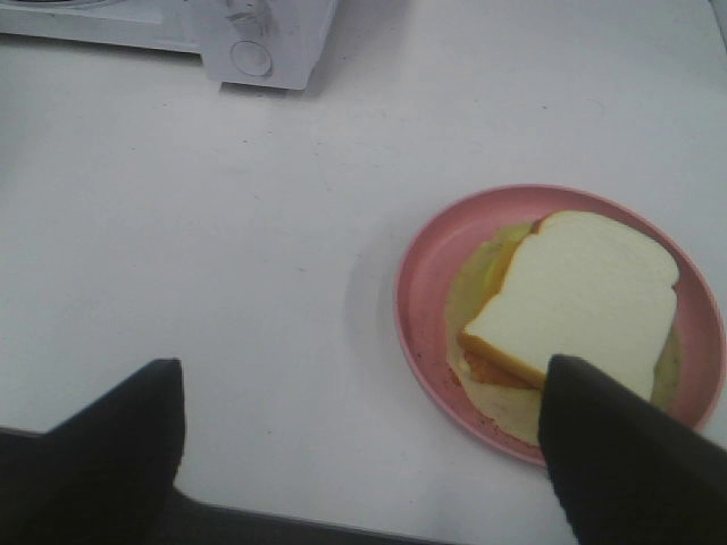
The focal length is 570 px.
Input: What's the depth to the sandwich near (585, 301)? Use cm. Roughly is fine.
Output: 35 cm.
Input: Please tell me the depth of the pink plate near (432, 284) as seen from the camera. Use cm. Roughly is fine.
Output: 41 cm.
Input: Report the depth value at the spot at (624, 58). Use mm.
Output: 573 mm.
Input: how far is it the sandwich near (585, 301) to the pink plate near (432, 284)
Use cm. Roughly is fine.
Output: 10 cm.
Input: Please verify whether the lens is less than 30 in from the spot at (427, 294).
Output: Yes.
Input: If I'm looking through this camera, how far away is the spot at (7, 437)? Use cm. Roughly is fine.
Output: 36 cm.
